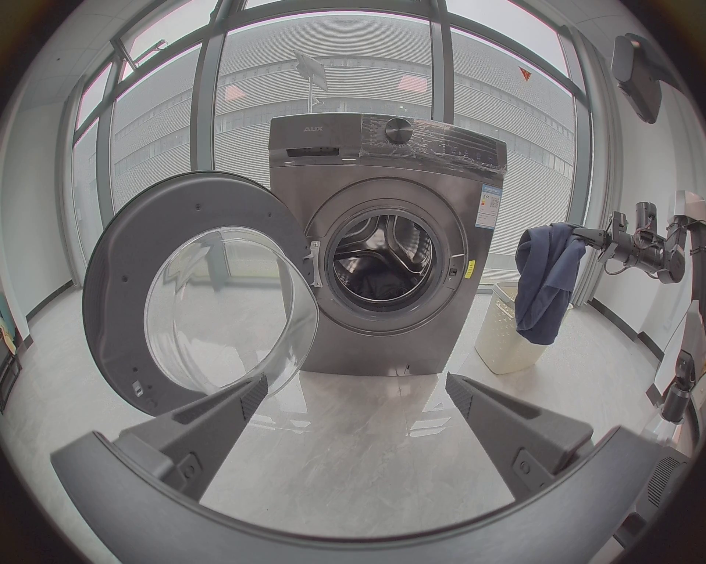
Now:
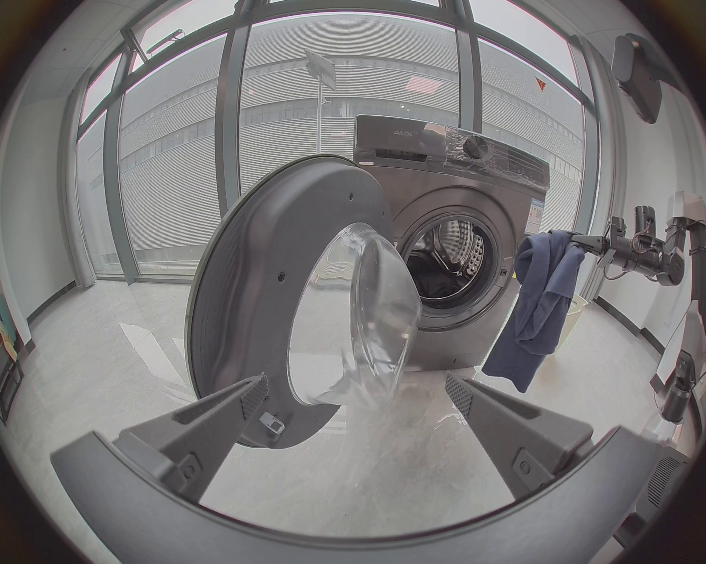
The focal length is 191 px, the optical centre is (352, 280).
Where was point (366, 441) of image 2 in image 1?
[300, 442]
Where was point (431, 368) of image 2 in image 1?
[386, 374]
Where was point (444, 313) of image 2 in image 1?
[390, 316]
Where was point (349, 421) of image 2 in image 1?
[283, 419]
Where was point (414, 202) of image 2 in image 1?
[333, 198]
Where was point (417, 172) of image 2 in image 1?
[332, 167]
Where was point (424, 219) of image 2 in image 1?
[347, 215]
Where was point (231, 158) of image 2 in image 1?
[205, 163]
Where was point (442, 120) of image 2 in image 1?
[412, 115]
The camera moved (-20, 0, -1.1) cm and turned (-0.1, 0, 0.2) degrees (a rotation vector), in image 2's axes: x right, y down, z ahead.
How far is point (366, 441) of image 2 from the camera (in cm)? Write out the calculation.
Same point in image 1: (300, 442)
Lens distortion: too large to triangulate
Estimated depth ≈ 47.9 cm
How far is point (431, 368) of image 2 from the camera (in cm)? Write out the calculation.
Same point in image 1: (386, 374)
Lens distortion: too large to triangulate
Estimated depth ≈ 70.6 cm
